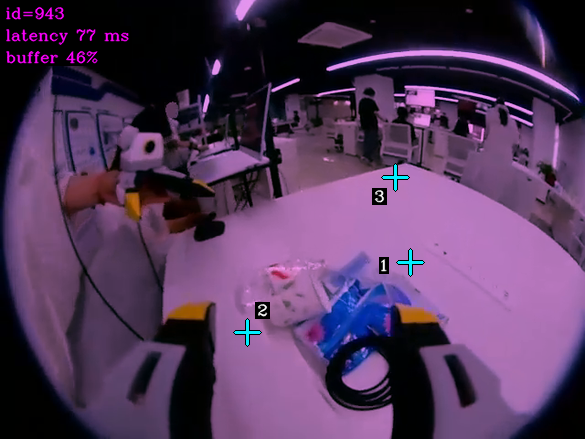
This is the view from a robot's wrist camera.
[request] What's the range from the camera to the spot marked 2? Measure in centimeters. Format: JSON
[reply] {"answer_cm": 26.2}
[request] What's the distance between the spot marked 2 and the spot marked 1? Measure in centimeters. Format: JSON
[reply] {"answer_cm": 34.2}
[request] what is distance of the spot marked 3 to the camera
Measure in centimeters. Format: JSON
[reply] {"answer_cm": 76.5}
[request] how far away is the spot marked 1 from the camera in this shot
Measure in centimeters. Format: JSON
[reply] {"answer_cm": 35.1}
